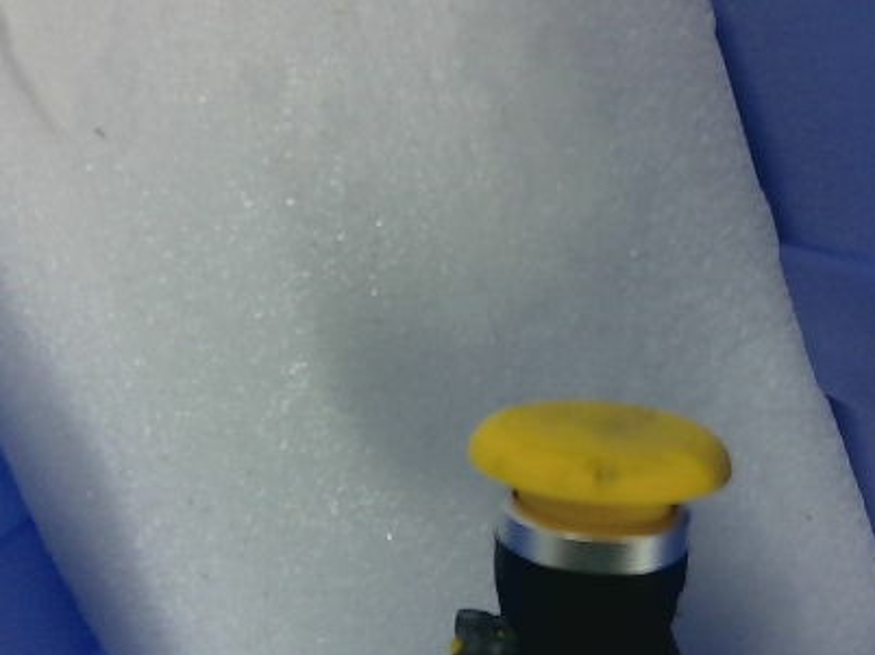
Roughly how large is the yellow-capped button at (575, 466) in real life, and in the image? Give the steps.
Real size ≈ 4.0 cm
Opposite edges: (477, 466), (730, 466)
Size in pixels = 730 - 477 = 253 px
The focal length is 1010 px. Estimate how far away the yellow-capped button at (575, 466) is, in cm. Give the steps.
Distance = focal length * real size / size in pixels = 1010 * 4.0 / 253 = 16.0 cm
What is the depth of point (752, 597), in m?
0.221
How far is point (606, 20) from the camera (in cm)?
19.9
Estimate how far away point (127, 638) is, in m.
0.221
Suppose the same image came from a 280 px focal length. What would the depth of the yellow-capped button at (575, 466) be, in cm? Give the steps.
Distance = focal length * real size / size in pixels = 280 * 4.0 / 253 = 4.4 cm
